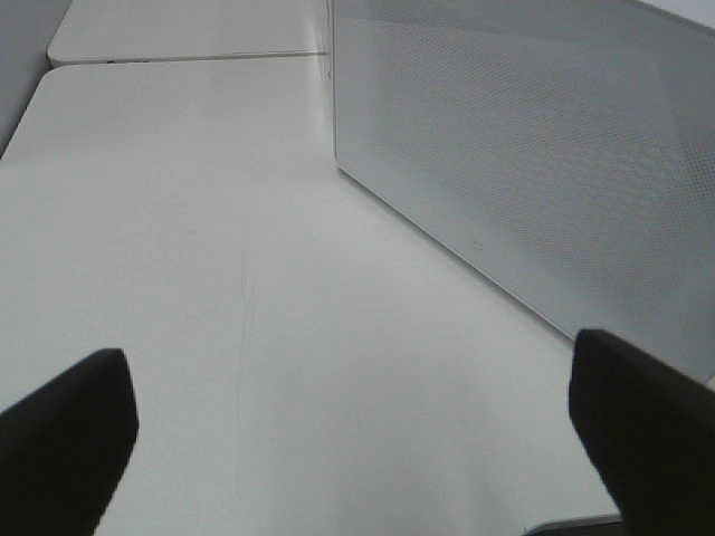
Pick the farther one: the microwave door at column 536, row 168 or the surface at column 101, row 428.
microwave door at column 536, row 168
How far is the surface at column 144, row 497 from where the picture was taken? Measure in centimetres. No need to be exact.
34
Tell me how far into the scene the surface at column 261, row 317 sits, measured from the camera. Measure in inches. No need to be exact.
17
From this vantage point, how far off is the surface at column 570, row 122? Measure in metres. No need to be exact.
0.31
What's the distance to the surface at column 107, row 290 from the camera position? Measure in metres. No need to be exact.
0.44
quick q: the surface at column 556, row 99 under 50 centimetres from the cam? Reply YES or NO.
YES
